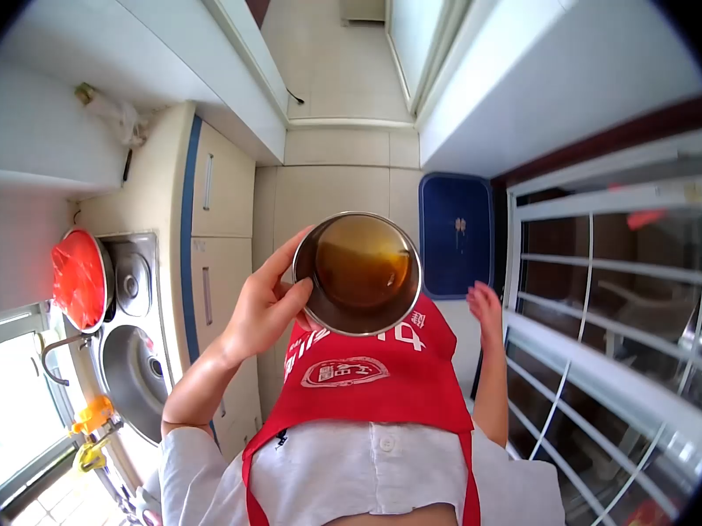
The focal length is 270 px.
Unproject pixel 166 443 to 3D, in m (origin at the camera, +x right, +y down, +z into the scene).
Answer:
(-0.209, 0.203, 0.201)

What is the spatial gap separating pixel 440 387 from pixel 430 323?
285 mm

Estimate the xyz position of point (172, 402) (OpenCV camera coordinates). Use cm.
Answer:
(-23.2, 18.0, 26.0)

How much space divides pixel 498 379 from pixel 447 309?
3.025 feet

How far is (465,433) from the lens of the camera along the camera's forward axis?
0.19 meters

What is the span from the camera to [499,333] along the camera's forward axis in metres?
0.45

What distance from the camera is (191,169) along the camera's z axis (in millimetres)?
673

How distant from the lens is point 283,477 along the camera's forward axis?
15.6 centimetres

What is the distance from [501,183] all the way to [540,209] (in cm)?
30.1

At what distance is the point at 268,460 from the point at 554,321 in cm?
151.9

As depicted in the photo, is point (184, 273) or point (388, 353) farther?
point (184, 273)

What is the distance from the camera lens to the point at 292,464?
6.48 inches

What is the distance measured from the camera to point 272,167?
1.32m

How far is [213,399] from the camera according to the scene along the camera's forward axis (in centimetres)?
27.3

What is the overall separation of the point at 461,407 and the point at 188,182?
0.82 m

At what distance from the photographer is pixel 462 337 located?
120.8 centimetres

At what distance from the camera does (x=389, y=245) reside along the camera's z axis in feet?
1.03

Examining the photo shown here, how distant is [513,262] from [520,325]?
349 mm

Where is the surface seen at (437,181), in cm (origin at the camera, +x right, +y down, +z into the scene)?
(46.7, -44.1, 135.7)
